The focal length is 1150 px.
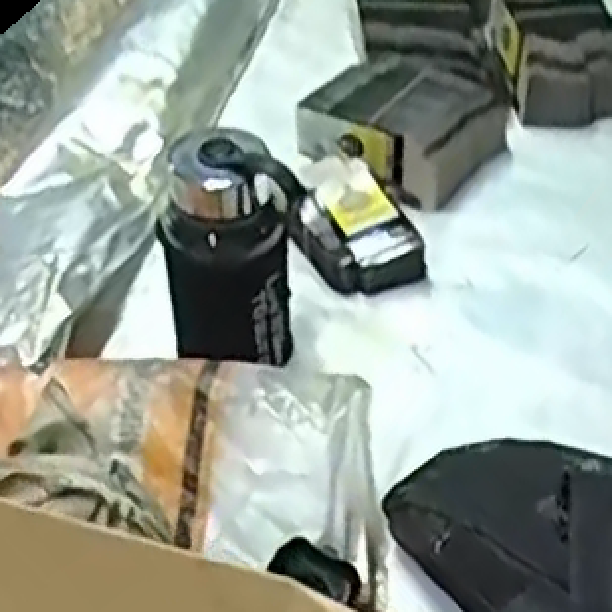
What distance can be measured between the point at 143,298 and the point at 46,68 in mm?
313

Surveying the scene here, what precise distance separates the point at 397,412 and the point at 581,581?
0.863ft

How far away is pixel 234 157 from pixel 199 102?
0.30 metres

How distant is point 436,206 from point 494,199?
0.06 metres

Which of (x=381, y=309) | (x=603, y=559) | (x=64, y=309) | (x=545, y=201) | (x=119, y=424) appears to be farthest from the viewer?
(x=545, y=201)

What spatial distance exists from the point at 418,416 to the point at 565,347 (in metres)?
0.12

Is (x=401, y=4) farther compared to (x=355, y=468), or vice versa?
(x=401, y=4)

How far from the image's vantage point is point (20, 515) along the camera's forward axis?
43.6cm

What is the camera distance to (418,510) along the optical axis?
2.157 feet

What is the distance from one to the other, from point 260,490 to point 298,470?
24 millimetres

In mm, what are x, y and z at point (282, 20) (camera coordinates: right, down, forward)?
(-22, -280, 1181)

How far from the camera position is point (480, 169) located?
3.324 ft

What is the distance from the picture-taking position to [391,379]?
0.83m

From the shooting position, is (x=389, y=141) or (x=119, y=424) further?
(x=389, y=141)

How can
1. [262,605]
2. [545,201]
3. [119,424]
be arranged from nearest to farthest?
[262,605]
[119,424]
[545,201]

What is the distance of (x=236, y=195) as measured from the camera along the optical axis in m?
0.75

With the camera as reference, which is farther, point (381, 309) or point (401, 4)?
point (401, 4)

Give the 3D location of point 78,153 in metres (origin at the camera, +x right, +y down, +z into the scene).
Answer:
(-0.180, -0.120, 0.951)

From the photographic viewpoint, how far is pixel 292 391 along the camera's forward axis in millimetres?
667

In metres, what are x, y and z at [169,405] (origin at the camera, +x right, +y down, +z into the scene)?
(-0.078, 0.057, 0.667)

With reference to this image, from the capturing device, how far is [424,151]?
944 mm

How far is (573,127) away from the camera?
1.04m

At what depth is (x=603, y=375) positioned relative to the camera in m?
0.81
